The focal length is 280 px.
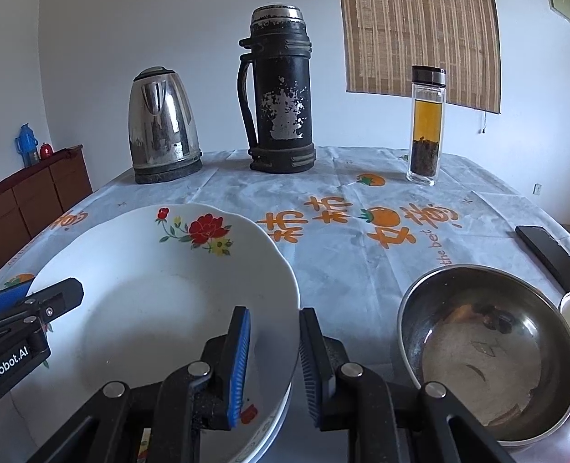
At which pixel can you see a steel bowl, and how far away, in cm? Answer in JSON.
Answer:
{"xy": [491, 348], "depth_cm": 12.7}

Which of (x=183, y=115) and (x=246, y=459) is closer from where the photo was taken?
(x=246, y=459)

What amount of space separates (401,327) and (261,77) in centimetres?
47.2

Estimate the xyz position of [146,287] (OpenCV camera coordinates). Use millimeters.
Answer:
(-89, 36, 164)

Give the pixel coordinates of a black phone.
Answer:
[555, 257]

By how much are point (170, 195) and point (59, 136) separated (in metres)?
2.427

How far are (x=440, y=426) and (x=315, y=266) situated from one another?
0.729 feet

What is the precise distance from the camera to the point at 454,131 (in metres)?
1.592

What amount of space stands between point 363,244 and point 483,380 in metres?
0.199

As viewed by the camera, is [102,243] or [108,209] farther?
[108,209]

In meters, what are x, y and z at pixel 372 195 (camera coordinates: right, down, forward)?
(0.136, -0.057, 0.421)

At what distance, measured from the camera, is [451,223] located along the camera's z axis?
33.6 centimetres

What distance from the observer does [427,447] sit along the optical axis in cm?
4.7

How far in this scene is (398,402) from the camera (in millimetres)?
63

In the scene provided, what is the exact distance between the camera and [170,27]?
1.385 m

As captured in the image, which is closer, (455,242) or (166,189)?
(455,242)

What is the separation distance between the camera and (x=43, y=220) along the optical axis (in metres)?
1.502

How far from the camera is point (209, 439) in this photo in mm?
86

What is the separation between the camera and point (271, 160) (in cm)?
51.6
